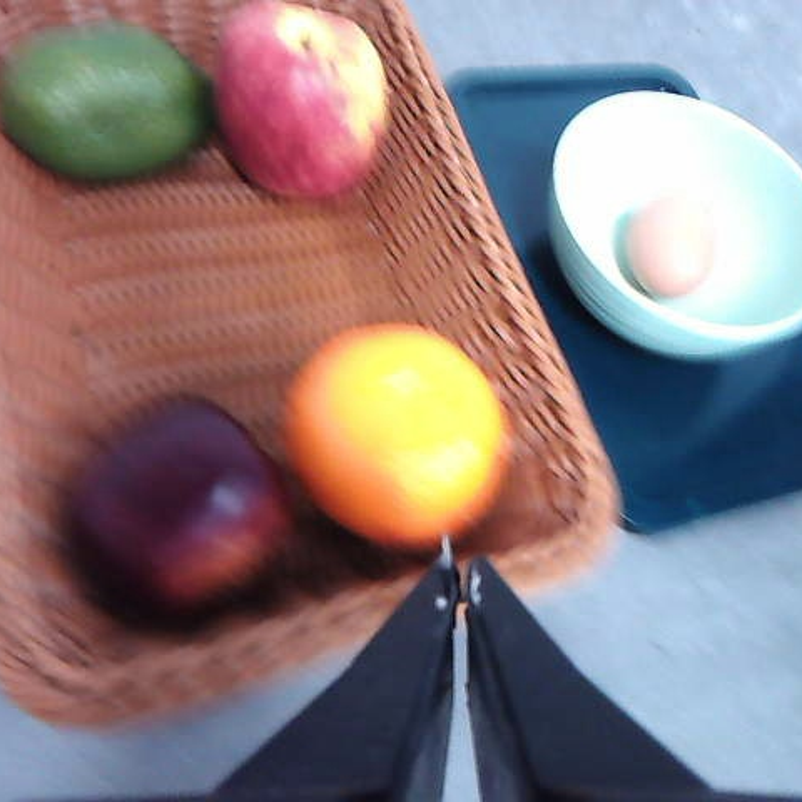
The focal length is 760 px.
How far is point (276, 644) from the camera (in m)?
0.216
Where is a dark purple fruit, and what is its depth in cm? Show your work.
Position in the image: (177, 510)
Edges: (114, 435), (246, 577)
Apparent span = √((246 - 114)² + (577 - 435)²) = 194 px
True span ≈ 5.9 cm
Distance from the camera = focal length · true span / apparent span = 760 · 5.9 / 194 = 23.1 cm
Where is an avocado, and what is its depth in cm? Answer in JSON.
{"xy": [102, 102], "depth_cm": 29.5}
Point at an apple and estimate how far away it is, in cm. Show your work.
Position in the image: (299, 94)
Edges: (216, 98), (386, 98)
Apparent span = 386 - 216 = 170 px
True span ≈ 6.9 cm
Distance from the camera = focal length · true span / apparent span = 760 · 6.9 / 170 = 30.8 cm
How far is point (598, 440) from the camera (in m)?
0.346
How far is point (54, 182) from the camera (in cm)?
32.2
